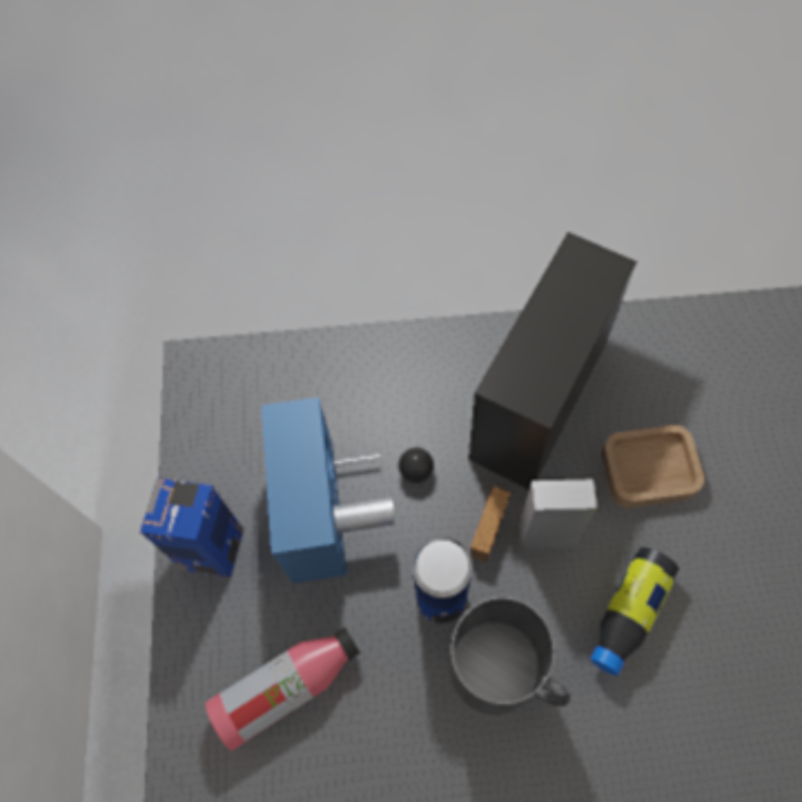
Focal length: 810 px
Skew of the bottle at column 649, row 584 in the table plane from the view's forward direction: 38 deg
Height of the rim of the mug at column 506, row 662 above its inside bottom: 4.5 inches
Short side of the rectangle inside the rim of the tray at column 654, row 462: 2.6 inches
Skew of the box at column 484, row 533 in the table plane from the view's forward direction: 27 deg
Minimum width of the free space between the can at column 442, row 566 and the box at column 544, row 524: 2.8 inches
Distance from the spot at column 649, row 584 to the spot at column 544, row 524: 4.9 inches
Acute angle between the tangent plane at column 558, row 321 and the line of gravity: 90 deg
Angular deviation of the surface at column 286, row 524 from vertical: 90 deg
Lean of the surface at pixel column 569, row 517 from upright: 1 deg
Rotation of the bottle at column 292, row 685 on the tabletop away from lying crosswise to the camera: 31 deg
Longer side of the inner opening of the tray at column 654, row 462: 3.3 inches
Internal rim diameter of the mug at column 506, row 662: 3.4 inches
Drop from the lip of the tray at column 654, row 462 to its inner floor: 0.6 inches
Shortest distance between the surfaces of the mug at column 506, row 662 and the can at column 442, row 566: 0.6 inches
